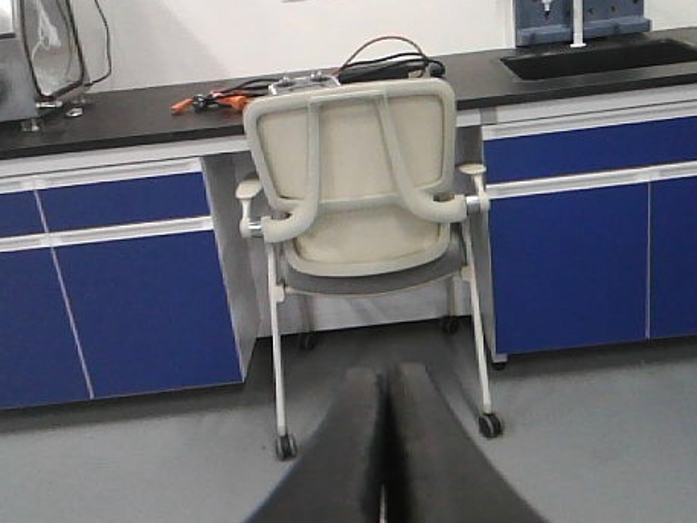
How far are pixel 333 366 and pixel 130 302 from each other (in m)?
0.60

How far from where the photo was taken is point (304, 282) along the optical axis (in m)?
1.71

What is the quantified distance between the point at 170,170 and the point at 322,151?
0.43 m

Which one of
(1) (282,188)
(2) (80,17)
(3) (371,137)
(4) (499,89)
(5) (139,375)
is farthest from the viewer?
(2) (80,17)

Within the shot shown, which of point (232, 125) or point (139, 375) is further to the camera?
point (139, 375)

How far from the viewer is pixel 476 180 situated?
1.67 m

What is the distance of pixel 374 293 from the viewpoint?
5.549 feet

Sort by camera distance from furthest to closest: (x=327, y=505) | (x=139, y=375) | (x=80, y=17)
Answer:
1. (x=80, y=17)
2. (x=139, y=375)
3. (x=327, y=505)

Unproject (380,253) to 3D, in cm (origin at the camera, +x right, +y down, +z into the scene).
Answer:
(7.1, -1.7, 164.2)

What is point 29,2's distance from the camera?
1.91 m

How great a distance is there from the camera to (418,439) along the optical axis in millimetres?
92

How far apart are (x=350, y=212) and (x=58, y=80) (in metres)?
0.97

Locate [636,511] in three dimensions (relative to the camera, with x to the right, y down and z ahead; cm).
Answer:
(56.7, 49.1, 147.3)

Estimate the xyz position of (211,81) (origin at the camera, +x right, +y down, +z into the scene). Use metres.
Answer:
(-0.430, -0.567, 2.350)

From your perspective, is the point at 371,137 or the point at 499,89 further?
the point at 499,89

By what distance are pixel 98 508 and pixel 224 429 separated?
345 mm

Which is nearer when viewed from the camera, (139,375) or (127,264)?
(127,264)

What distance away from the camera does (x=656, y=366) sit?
1901 mm

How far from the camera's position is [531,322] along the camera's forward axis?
74.97 inches

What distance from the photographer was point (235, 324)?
6.287 feet

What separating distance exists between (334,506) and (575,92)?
5.582 feet

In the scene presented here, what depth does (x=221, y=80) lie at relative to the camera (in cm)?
236.6

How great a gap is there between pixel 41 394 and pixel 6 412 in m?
0.25
